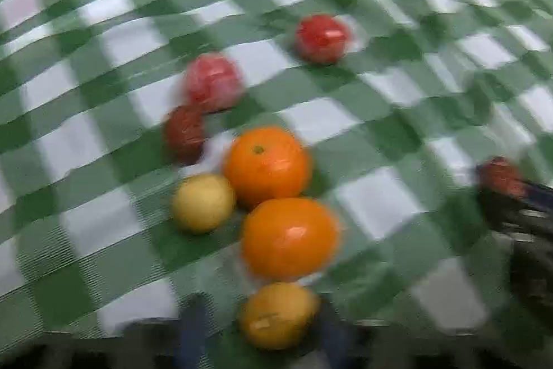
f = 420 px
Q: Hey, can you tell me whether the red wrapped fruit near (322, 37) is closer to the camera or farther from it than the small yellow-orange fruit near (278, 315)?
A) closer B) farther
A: B
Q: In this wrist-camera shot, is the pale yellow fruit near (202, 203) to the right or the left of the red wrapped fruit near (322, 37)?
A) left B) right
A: A
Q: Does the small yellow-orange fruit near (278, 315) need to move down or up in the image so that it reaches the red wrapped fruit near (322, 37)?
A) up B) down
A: A
